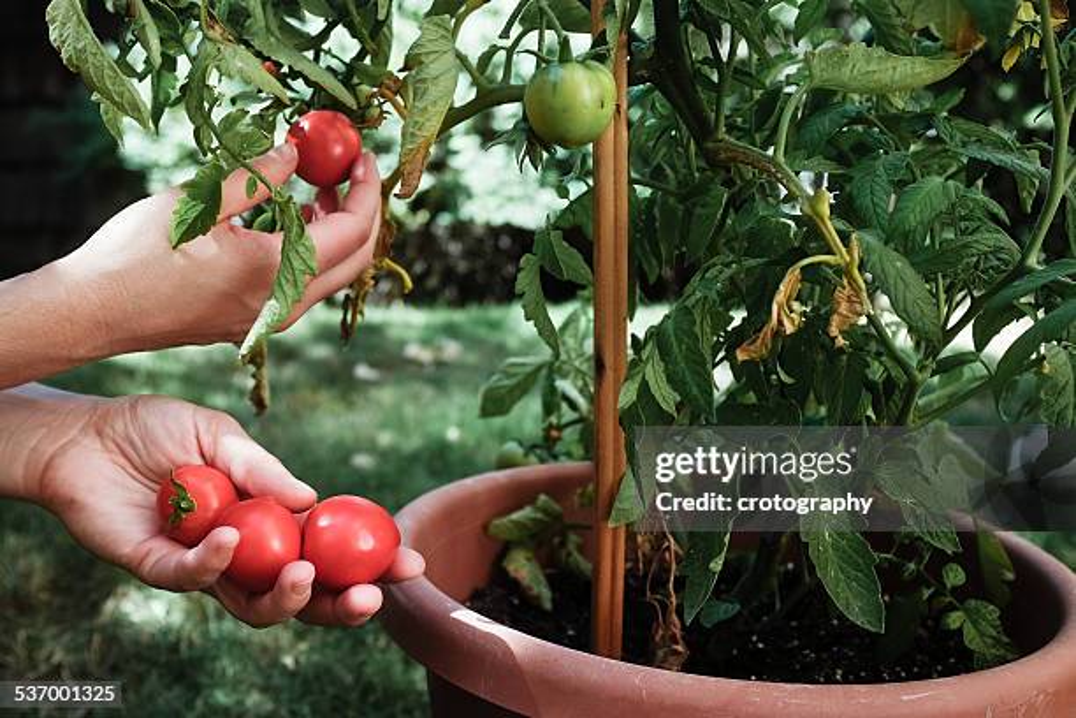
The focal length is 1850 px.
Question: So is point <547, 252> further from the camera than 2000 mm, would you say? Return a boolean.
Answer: false

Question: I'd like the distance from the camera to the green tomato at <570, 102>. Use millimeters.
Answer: About 904 mm from the camera.

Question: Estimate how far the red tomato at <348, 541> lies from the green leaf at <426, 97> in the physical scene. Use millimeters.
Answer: ~273 mm

